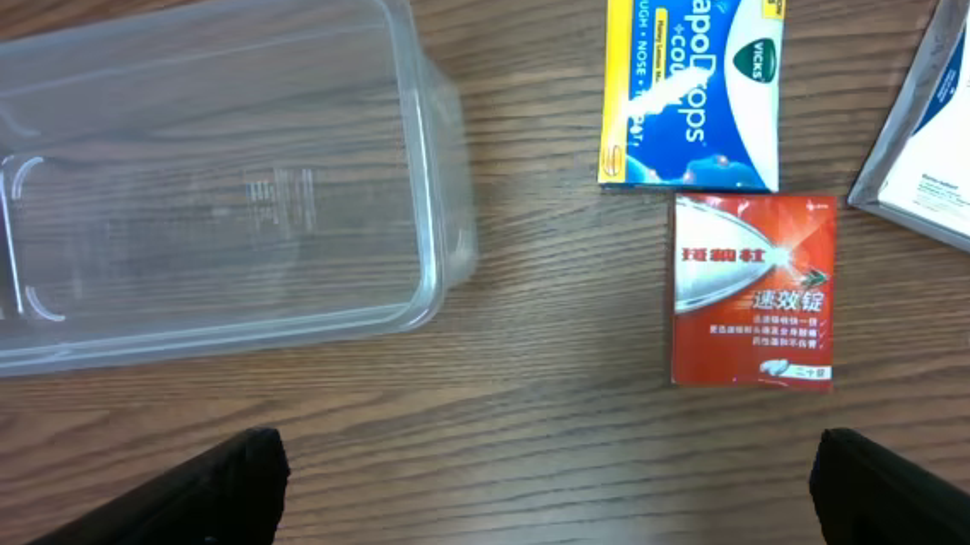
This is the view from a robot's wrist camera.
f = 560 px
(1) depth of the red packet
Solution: The depth is 9.7 inches.
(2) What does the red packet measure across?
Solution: Just about 2.7 inches.
